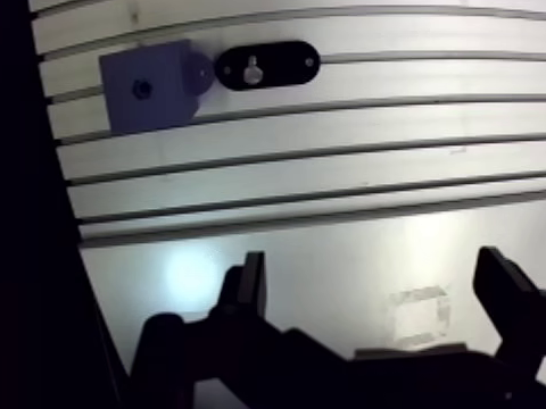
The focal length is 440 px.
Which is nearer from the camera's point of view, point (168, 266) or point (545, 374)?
point (168, 266)

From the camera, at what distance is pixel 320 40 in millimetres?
421

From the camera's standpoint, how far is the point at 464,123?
17.91 inches

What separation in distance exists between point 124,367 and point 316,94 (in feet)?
1.485

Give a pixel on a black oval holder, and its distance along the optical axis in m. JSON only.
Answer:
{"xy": [266, 67], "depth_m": 0.421}

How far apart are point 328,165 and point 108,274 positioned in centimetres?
29.6

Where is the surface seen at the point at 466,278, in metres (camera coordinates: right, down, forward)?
(0.253, 0.098, 0.526)

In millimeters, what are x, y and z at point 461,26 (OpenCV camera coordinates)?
(201, -194, 411)

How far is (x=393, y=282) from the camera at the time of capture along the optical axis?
1.723 ft

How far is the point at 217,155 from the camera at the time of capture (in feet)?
1.533

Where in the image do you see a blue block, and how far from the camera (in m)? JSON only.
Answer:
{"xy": [146, 86], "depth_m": 0.378}

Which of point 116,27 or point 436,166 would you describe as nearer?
point 116,27

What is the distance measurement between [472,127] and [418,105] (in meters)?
0.074

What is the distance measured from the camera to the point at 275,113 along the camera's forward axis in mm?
455

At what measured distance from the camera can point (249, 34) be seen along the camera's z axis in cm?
41.7

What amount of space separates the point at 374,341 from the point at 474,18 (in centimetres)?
42.8

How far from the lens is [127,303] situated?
52.8cm

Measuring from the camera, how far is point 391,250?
0.508 m

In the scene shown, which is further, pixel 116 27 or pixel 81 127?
pixel 81 127
